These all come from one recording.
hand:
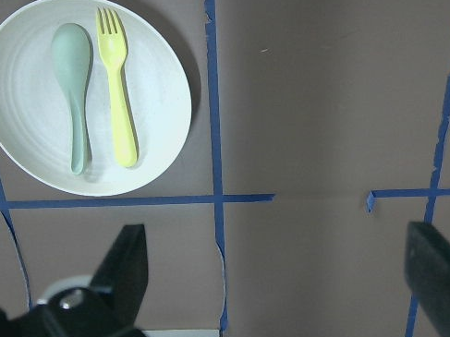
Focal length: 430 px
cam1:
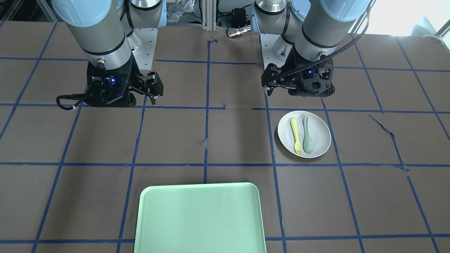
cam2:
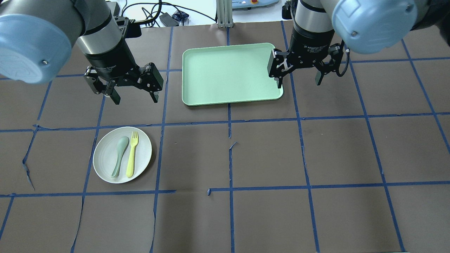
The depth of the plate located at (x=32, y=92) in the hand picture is 42.8 centimetres.
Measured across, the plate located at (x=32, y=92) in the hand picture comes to 19.9 centimetres.
